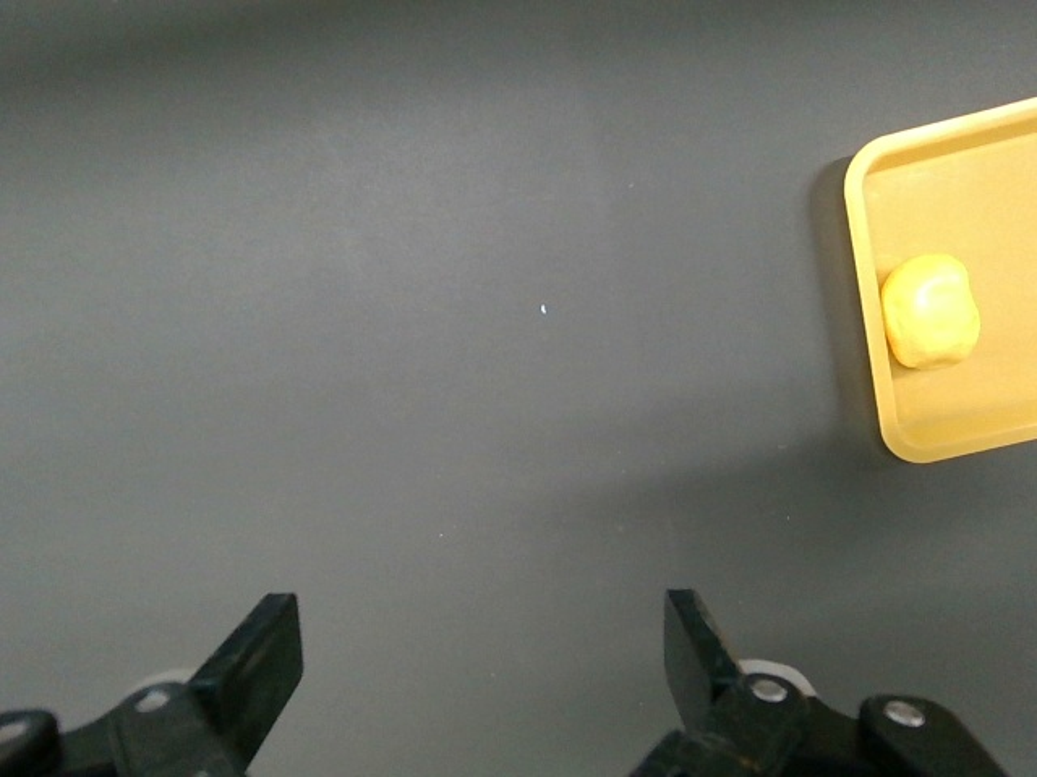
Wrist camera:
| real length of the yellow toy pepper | 0.087 m |
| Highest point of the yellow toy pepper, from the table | 0.056 m |
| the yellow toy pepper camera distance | 0.465 m |
